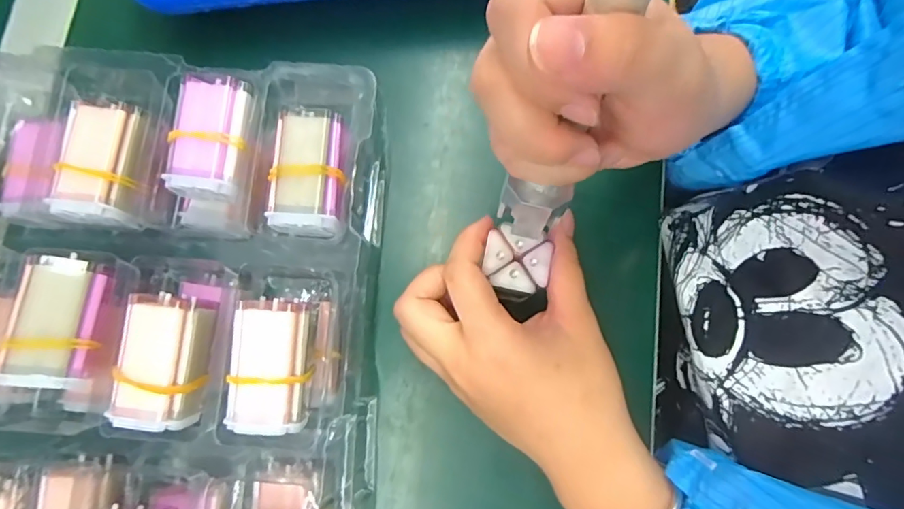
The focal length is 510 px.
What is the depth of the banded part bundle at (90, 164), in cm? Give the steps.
Edges: (96, 104), (96, 224)
Actual size ≈ 6.1 cm
Size in the image = 224 - 104 = 120 px
Depth = focal length · actual size / size in the image = 510 · 6.1 / 120 = 25.9 cm
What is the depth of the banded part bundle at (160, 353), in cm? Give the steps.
Edges: (170, 293), (145, 431)
Actual size ≈ 6.5 cm
Size in the image = √((170 - 145)² + (431 - 293)²) = 140 px
Depth = focal length · actual size / size in the image = 510 · 6.5 / 140 = 23.7 cm
